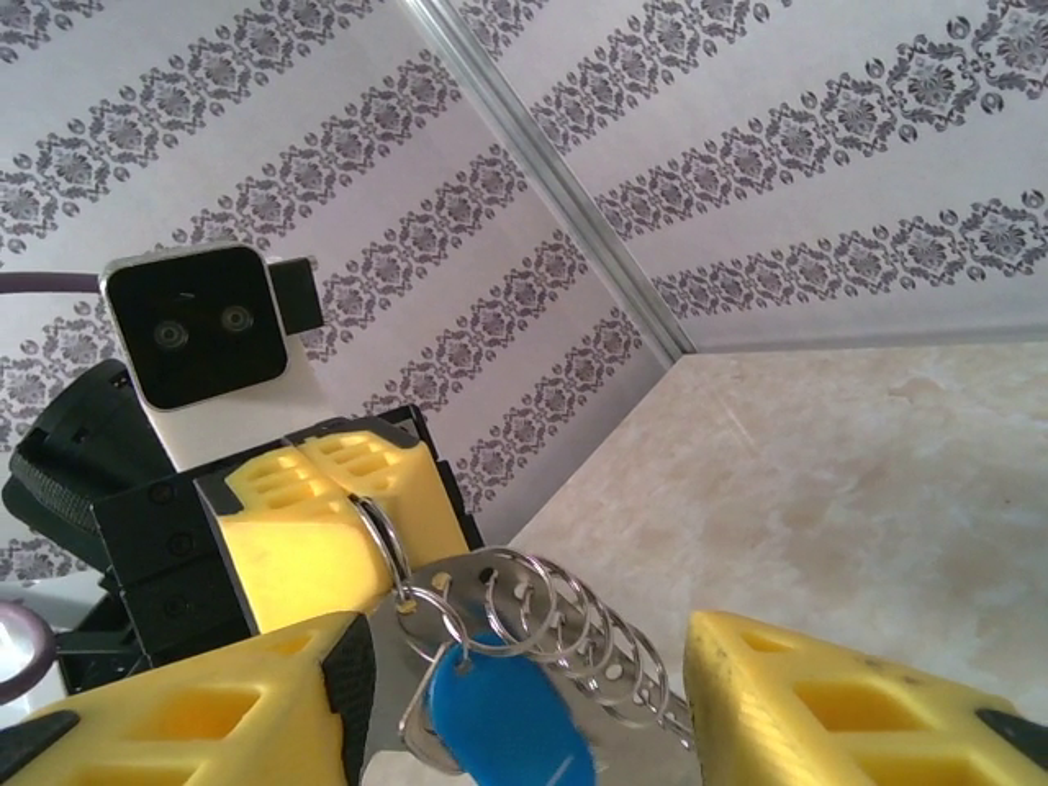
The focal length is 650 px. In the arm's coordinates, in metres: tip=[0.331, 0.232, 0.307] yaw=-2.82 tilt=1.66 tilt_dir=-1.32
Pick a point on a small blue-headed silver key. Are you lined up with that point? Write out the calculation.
Small blue-headed silver key: pixel (500, 716)
Where the gripper would land, going straight down: below the image
Gap right in the image ~ -0.025 m
Gap up in the image ~ 0.020 m
Image right, in the arm's axes = (cos(yaw), sin(yaw)) = (cos(-2.82), sin(-2.82)) = (-0.949, -0.316)
Image up, in the arm's axes = (-sin(yaw), cos(yaw)) = (0.316, -0.949)
Move = gap right * image right + gap up * image up = -0.025 * (-0.949, -0.316) + 0.020 * (0.316, -0.949) = (0.030, -0.011) m
Target = tip + move = (0.331, 0.232) + (0.030, -0.011) = (0.361, 0.221) m
Distance to move = sqrt(0.030**2 + (-0.011)**2) = 0.032 m
Lined up (within 0.02 m)? 0.032 >= 0.02, so no
